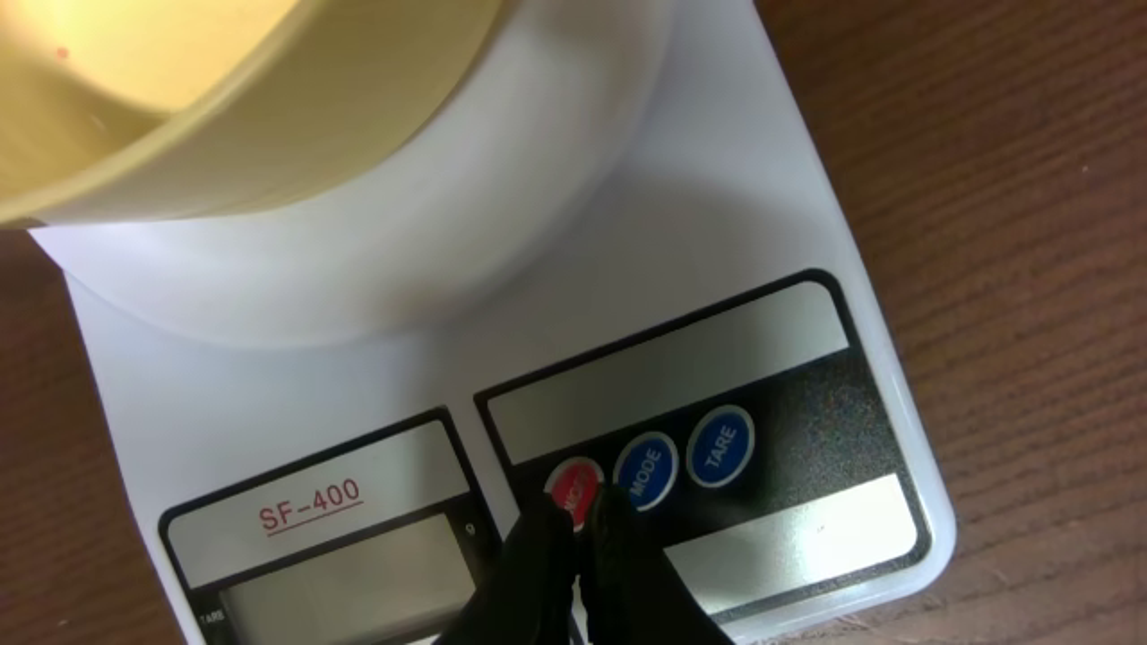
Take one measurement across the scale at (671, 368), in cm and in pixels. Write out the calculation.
Actual size: about 15.0 cm
Edges: (144, 542), (864, 272)
Apparent size = sqrt((864 - 144)^2 + (542 - 272)^2) = 769 px
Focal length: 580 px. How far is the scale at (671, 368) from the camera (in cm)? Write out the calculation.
Distance from the camera = focal length * actual size / apparent size = 580 * 15.0 / 769 = 11.3 cm
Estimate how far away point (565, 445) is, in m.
0.107
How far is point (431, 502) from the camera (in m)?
0.111
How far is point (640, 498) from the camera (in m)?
0.106
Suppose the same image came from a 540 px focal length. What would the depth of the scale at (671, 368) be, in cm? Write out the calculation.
Distance from the camera = focal length * actual size / apparent size = 540 * 15.0 / 769 = 10.5 cm
